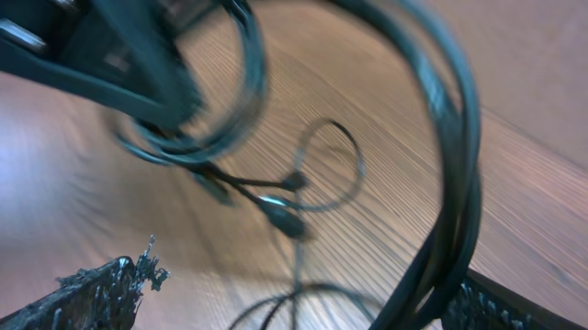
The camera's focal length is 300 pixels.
Checking: how far is the point at <39, 211> from my camera right now, in centimetres? Number only.
35.5
what is distance of the point at <183, 250> to the camera
Report lengths in centimetres. Number only.
32.3
Now find how far the point at <150, 192> is from the point at <39, 211>. Report lengths in centimetres. Number only.
13.0
Tell me how much more distant the point at <559, 238> is than the point at <167, 129>. Report lengths in centimetres. Number only.
19.4
distance the point at <264, 292> and the point at <183, 250>
Report lengths in centimetres. Number only.
10.0
Is the camera more than 20 cm away from the point at <264, 292>? Return a boolean.
True
